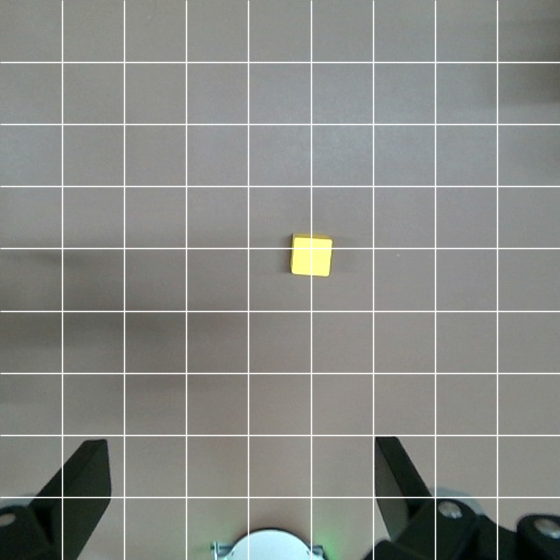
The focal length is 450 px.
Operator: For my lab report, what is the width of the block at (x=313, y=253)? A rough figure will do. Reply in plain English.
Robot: The true width of the block at (x=313, y=253) is 5 cm.
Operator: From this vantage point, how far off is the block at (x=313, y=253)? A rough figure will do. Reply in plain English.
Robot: The distance from the camera to the block at (x=313, y=253) is 60 cm.
